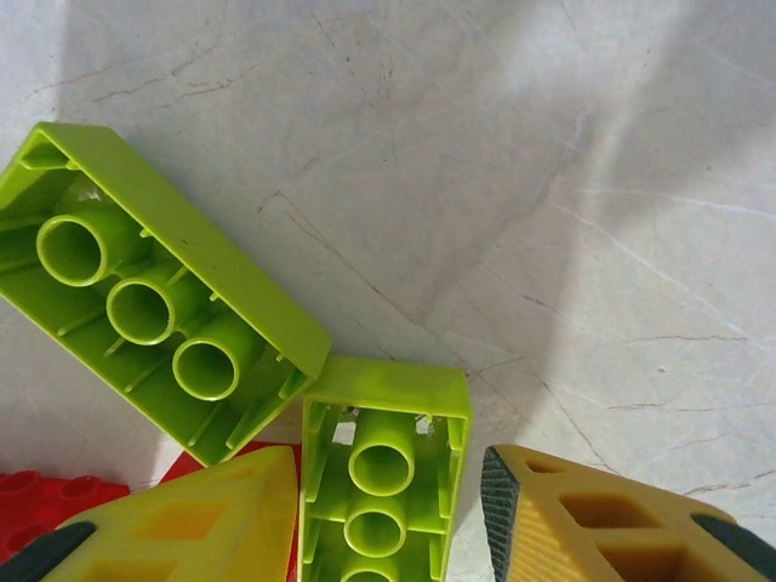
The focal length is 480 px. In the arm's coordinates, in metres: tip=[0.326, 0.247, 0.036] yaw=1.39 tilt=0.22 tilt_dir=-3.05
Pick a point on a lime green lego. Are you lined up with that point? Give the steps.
Lime green lego: pixel (112, 261)
Going straight down, the gripper lands at: (390, 470)
Gap right in the image ≈ -0.050 m
Gap up in the image ≈ 0.042 m
Image right, in the arm's axes = (cos(yaw), sin(yaw)) = (cos(1.39), sin(1.39)) = (0.180, 0.984)
Image up, in the arm's axes = (-sin(yaw), cos(yaw)) = (-0.984, 0.180)
Move = gap right * image right + gap up * image up = -0.050 * (0.180, 0.984) + 0.042 * (-0.984, 0.180) = (-0.050, -0.042) m
New position = tip + move = (0.326, 0.247) + (-0.050, -0.042) = (0.276, 0.205) m
Length of the move = sqrt((-0.050)^2 + (-0.042)^2) = 0.065 m
Lined up (within 0.02 m)? 0.065 >= 0.02, so no
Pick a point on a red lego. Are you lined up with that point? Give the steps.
Red lego: pixel (36, 503)
Going straight down, the gripper lands at: (390, 470)
Gap right in the image ≈ -0.087 m
Gap up in the image ≈ -0.019 m
Image right, in the arm's axes = (cos(yaw), sin(yaw)) = (cos(1.39), sin(1.39)) = (0.180, 0.984)
Image up, in the arm's axes = (-sin(yaw), cos(yaw)) = (-0.984, 0.180)
Move = gap right * image right + gap up * image up = -0.087 * (0.180, 0.984) + (-0.019) * (-0.984, 0.180) = (0.003, -0.089) m
New position = tip + move = (0.326, 0.247) + (0.003, -0.089) = (0.329, 0.158) m
Length of the move = sqrt(0.003^2 + (-0.089)^2) = 0.089 m
Lined up (within 0.02 m)? 0.089 >= 0.02, so no
